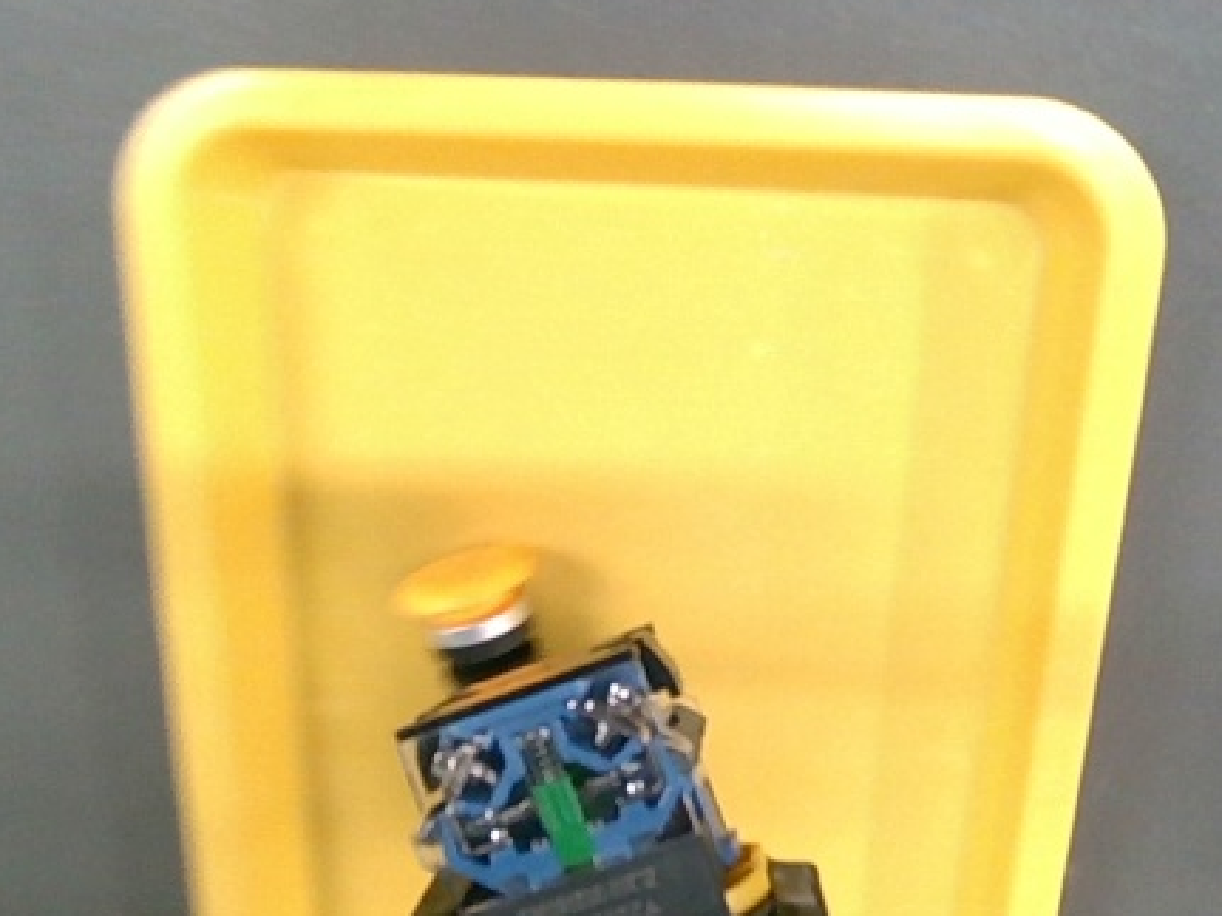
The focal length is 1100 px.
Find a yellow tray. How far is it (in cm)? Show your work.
Location: (786, 361)
Edge pixels: (154, 559), (1115, 552)
Size in the image = √((1115 - 154)² + (559 - 552)²) = 961 px
True size ≈ 26.6 cm
Depth = focal length · true size / size in the image = 1100 · 26.6 / 961 = 30.4 cm
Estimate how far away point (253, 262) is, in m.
0.310
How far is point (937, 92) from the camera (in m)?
0.287
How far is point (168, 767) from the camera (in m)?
0.371
